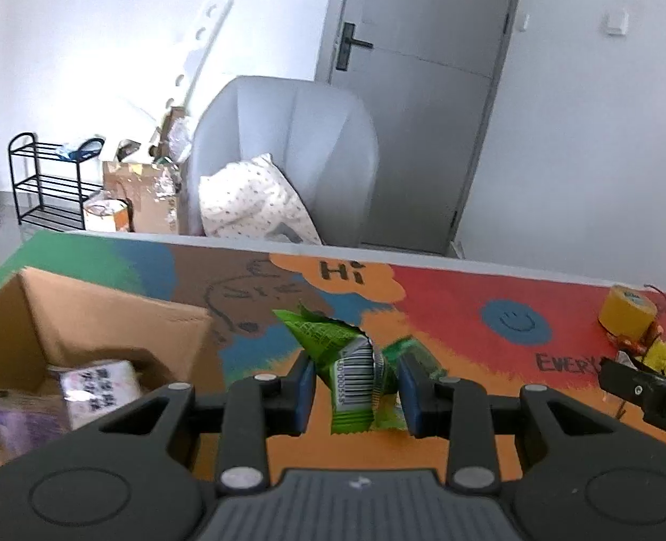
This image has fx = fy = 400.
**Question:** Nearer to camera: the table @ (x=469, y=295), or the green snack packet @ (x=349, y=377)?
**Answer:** the green snack packet

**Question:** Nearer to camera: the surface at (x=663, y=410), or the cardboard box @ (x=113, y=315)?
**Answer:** the surface at (x=663, y=410)

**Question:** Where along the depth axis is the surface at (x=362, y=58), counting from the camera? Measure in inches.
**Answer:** 64.3 inches

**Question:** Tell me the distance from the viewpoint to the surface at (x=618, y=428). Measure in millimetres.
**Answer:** 64 millimetres

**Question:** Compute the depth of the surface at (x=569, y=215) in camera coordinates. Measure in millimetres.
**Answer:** 1127 millimetres

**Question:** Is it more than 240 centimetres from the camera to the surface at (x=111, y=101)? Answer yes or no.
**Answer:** no

